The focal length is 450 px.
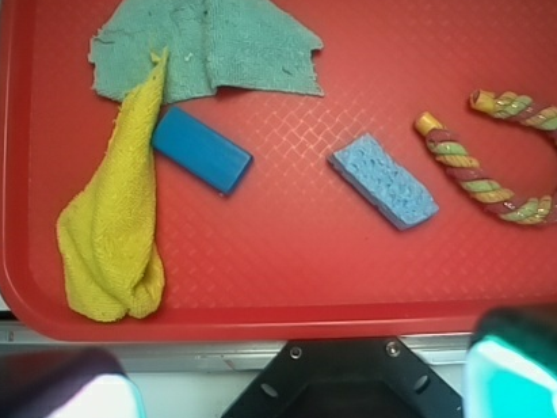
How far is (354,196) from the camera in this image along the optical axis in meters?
0.292

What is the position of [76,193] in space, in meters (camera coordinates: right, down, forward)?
(-0.134, -0.010, 0.302)

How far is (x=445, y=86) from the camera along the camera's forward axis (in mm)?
296

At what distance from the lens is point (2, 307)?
11.83 inches

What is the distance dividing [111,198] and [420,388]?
0.213m

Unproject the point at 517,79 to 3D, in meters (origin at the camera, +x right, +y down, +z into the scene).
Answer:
(0.164, -0.089, 0.294)

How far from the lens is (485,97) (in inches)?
11.02

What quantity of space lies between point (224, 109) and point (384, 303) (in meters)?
0.165

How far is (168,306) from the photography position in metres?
0.292

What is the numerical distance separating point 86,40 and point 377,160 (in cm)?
21.6

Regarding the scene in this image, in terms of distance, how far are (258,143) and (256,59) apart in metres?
0.055

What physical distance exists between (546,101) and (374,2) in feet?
0.450

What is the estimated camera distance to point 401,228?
0.278 m

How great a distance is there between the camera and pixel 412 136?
0.963ft

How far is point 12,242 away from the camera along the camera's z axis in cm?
29.2

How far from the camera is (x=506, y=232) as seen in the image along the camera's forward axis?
11.17 inches

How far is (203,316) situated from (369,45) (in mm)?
210

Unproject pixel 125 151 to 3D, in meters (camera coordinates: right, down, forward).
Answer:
(-0.094, -0.035, 0.278)
